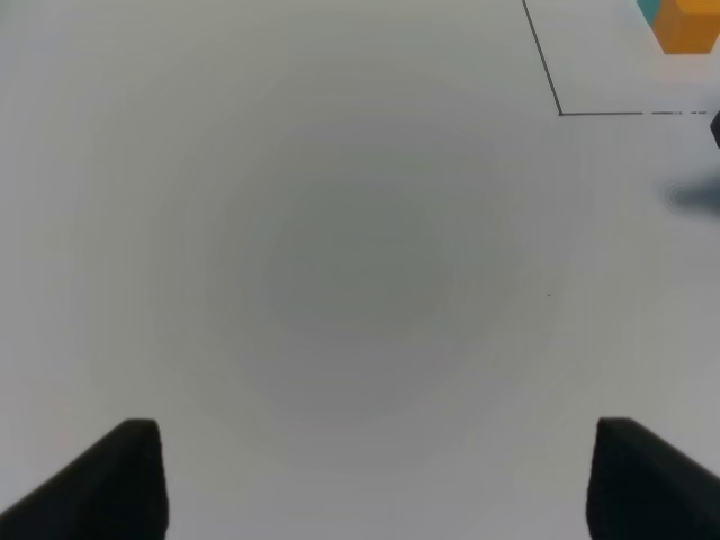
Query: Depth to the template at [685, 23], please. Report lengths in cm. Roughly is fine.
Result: 58cm
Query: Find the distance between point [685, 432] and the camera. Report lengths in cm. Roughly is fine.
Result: 37cm
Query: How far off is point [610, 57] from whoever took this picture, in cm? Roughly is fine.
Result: 59cm
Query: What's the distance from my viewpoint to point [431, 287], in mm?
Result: 427mm
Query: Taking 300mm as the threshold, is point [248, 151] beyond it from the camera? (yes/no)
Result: Yes
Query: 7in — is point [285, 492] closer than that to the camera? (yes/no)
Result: No
